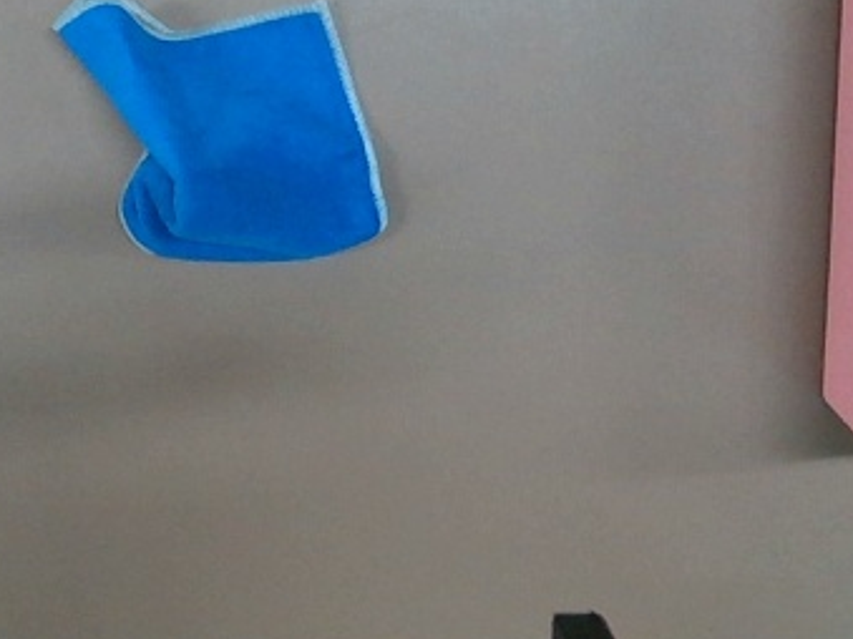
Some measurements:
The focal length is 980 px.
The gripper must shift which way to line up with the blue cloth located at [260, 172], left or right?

Hmm, left.

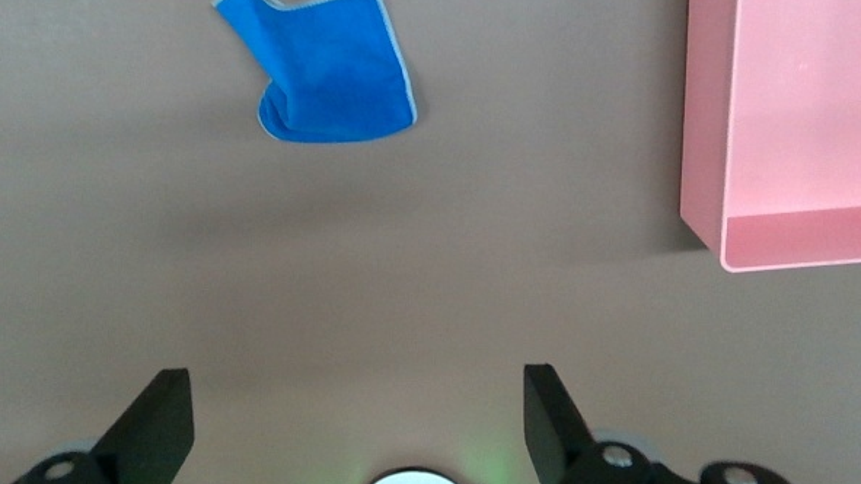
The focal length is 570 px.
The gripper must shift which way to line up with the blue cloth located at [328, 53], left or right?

Hmm, left.

